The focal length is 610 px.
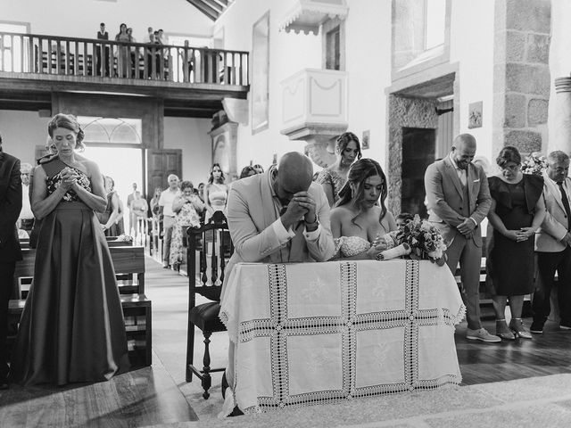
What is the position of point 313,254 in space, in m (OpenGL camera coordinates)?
(0.13, -0.18, -2.78)

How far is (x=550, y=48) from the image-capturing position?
667cm

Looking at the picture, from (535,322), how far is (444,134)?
5.87m

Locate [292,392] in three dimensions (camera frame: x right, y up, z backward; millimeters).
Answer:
(29, -786, -2695)

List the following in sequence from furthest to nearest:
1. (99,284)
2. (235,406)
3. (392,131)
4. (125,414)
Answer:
(392,131) → (99,284) → (125,414) → (235,406)

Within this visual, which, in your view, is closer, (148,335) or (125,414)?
(125,414)

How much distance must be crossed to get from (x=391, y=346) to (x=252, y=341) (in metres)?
0.71

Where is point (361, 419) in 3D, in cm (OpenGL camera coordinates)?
(22, -58, -174)

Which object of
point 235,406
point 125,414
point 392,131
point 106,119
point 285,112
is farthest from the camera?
point 106,119

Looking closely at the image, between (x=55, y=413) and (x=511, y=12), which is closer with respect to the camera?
(x=55, y=413)

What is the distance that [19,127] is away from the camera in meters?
17.4

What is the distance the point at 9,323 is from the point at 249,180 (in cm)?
252

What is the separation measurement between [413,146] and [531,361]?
17.4 ft

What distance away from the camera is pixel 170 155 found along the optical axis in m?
15.7

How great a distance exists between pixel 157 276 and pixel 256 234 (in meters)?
6.47

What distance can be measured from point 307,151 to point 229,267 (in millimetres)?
7580

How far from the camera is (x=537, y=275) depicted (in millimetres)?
5293

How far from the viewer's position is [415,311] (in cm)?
298

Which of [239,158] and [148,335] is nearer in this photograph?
[148,335]

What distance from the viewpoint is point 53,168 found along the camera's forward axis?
12.2 feet

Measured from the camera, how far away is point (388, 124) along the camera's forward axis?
8.84 m

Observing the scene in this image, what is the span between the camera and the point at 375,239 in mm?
3285

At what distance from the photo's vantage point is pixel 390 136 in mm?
8852
